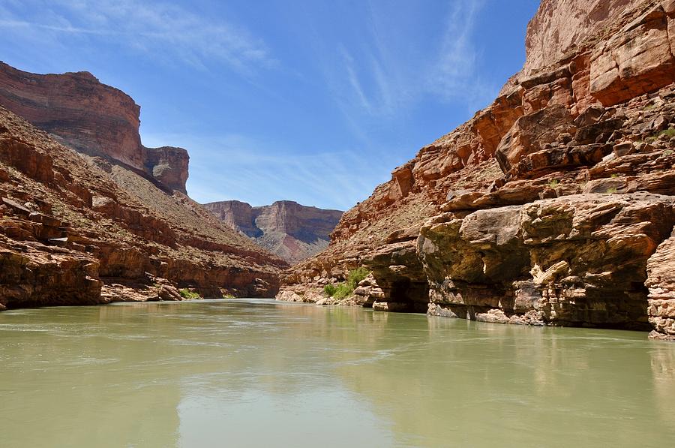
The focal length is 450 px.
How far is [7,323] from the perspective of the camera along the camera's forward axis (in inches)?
625

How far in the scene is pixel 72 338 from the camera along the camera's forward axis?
11.7 metres

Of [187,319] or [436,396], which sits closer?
[436,396]

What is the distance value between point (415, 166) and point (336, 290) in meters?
21.2

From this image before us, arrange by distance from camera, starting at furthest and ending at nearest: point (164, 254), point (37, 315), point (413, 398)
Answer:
point (164, 254) > point (37, 315) > point (413, 398)

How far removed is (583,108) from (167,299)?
4771 centimetres

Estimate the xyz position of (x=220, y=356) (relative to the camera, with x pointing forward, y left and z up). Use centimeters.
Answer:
(892, 231, -259)

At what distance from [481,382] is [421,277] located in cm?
2136

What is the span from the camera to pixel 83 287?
3381cm

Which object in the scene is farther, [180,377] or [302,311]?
[302,311]

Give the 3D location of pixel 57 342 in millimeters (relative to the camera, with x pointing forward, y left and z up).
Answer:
(10766, 6642, -2810)

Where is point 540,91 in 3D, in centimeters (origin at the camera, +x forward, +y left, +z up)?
(3503, -1565, 1018)

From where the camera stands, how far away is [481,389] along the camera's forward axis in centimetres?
603

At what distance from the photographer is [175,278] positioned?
68.4 meters

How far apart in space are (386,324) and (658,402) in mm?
13139

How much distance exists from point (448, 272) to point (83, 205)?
55.2 meters

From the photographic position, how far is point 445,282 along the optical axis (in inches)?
855

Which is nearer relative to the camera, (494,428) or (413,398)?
(494,428)

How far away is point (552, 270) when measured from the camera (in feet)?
48.5

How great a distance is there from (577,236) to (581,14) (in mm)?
46724

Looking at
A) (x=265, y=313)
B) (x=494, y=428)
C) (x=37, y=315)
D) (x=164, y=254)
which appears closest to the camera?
(x=494, y=428)

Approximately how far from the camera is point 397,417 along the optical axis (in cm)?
473

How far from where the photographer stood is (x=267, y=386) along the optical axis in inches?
244
